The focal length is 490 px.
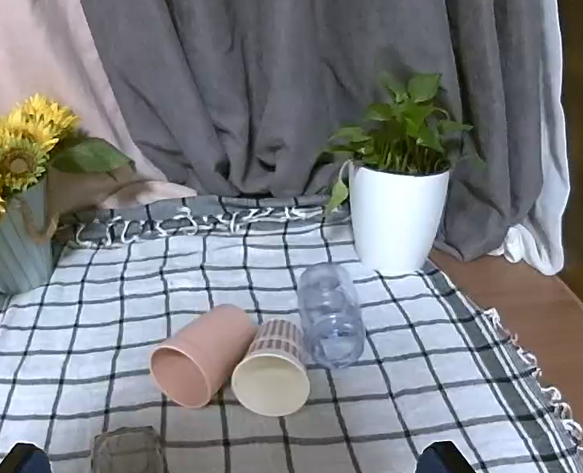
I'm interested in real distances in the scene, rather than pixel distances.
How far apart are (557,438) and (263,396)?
293 millimetres

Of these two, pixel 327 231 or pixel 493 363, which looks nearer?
pixel 493 363

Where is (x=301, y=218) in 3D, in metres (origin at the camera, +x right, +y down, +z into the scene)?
(0.015, -0.027, 0.735)

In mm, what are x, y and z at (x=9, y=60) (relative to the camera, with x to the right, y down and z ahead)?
(-378, -261, 576)

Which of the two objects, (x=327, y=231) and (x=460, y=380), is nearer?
(x=460, y=380)

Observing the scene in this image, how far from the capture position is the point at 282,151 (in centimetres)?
68.3

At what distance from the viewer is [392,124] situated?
572 mm

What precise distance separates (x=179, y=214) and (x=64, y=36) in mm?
317

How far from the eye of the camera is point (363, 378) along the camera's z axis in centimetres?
46.7

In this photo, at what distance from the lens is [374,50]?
23.87 inches

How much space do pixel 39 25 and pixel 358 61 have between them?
16.87 inches

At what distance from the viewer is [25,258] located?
0.578m

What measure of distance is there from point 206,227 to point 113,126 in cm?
20.5

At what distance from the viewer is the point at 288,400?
1.382 ft

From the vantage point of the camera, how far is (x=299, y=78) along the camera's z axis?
63.0cm

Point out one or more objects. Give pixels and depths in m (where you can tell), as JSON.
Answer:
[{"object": "checked cloth", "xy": [306, 467]}, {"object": "green plant", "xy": [398, 219], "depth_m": 0.587}]

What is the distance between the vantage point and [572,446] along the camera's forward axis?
1.287 ft
